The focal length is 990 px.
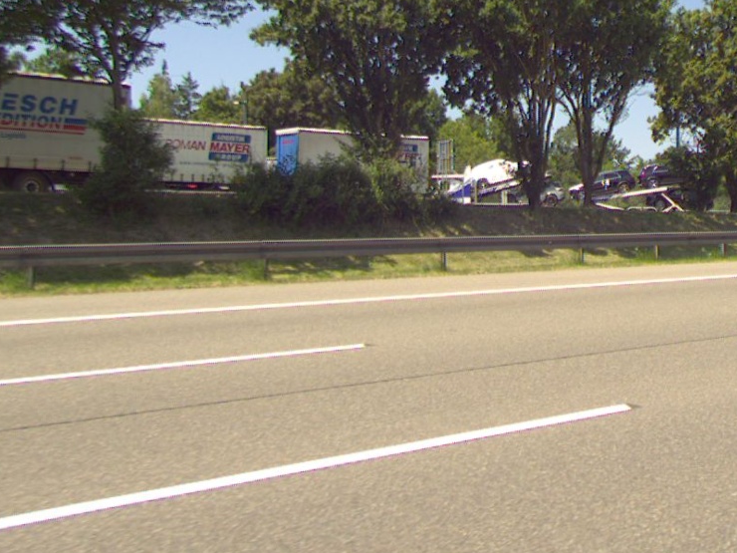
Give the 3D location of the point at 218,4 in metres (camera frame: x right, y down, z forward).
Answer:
(-3.67, -6.51, 24.95)

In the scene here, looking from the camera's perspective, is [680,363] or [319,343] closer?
[680,363]

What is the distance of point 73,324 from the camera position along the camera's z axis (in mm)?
12157

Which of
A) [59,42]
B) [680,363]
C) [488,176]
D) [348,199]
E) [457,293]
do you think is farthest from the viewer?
[488,176]

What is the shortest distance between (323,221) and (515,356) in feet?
61.2

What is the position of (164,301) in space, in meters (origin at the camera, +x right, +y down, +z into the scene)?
(-2.83, 0.32, 14.63)

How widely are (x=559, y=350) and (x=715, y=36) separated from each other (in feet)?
116

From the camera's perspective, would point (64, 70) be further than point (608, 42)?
No

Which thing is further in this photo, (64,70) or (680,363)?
(64,70)

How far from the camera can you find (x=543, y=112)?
31714 mm

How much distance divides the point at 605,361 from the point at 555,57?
2431cm

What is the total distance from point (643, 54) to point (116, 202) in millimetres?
16416

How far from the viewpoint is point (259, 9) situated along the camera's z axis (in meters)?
29.7

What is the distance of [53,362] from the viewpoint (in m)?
9.45

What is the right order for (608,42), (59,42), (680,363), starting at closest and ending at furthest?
(680,363), (59,42), (608,42)

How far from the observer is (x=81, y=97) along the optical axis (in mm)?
32522

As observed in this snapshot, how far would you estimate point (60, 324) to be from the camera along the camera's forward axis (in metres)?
12.1

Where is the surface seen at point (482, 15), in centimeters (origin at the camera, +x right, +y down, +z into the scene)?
(342, -752, 2902)

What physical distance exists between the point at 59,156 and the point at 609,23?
17783 millimetres

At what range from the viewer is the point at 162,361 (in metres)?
9.50

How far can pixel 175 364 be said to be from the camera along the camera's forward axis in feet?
30.0

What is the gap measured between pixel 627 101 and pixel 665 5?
385cm

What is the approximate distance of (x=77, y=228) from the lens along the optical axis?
2420cm
